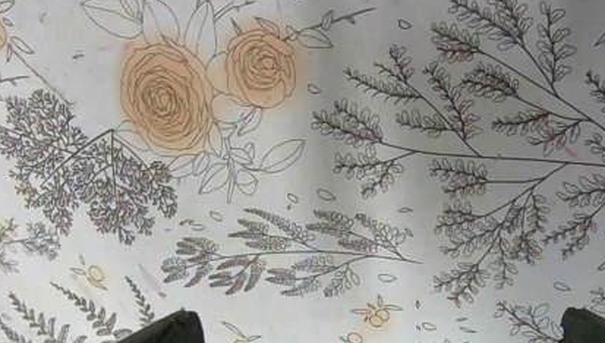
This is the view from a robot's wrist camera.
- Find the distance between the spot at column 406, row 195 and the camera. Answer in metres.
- 0.214 m
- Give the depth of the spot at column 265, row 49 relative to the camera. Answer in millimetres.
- 221 mm
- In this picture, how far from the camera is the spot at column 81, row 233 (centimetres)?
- 28.1 cm
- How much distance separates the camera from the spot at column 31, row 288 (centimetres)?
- 30.4 cm
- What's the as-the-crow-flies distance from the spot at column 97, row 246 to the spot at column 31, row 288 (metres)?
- 0.050 m
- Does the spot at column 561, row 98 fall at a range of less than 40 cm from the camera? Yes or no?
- Yes
